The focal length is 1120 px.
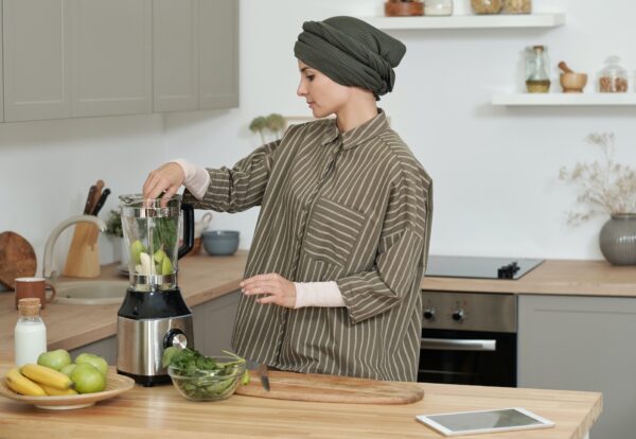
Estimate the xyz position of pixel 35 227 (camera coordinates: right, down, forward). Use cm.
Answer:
(-100, 3, 398)

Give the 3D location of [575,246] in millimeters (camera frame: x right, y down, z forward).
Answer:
(1051, 111, 4582)

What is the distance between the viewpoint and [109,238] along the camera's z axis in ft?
14.6

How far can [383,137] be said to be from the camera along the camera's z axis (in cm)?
271

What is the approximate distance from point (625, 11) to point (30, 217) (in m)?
2.43

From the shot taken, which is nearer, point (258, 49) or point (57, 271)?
point (57, 271)

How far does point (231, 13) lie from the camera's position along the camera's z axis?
15.7 ft

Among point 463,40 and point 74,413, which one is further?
point 463,40

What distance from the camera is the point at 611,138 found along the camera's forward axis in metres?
4.50

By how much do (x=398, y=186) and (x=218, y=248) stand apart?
2.22 m

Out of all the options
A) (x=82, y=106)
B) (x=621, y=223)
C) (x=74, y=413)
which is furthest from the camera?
(x=621, y=223)

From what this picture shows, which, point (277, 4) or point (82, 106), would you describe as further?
point (277, 4)

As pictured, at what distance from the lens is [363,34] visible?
8.80 feet

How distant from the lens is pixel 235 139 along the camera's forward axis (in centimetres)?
495

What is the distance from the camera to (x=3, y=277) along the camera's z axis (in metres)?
3.66

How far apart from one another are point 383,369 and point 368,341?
3.4 inches

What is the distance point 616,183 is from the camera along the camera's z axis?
4469 millimetres

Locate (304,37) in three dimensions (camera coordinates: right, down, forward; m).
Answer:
(-0.03, -0.44, 2.68)

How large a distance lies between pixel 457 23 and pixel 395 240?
205 centimetres

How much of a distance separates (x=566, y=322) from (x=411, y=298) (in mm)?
1484

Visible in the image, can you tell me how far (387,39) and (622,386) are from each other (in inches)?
74.5

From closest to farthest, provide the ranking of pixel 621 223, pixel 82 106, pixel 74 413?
1. pixel 74 413
2. pixel 82 106
3. pixel 621 223

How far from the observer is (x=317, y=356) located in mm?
2662
